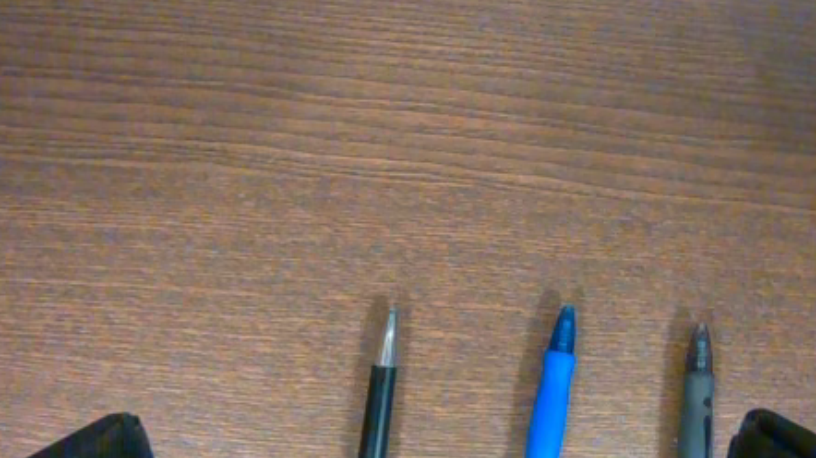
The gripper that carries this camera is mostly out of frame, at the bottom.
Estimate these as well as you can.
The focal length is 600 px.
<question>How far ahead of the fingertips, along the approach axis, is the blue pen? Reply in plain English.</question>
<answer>In the pointing direction, the distance still to close between the jaws and the blue pen is 8.8cm.</answer>
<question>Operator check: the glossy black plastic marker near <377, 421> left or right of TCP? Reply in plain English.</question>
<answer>To center on the glossy black plastic marker near <377, 421>, the arm must translate left.</answer>
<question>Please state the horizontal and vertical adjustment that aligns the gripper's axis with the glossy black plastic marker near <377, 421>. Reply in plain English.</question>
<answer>The alignment correction needed for the glossy black plastic marker near <377, 421> in gripper coordinates is 2.5cm to the left and 8.0cm down.</answer>
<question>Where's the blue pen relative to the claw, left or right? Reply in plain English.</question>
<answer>With the gripper as reference, the blue pen sits to the right.</answer>
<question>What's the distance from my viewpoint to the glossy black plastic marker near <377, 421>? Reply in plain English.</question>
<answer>The distance from the camera to the glossy black plastic marker near <377, 421> is 21.0cm.</answer>
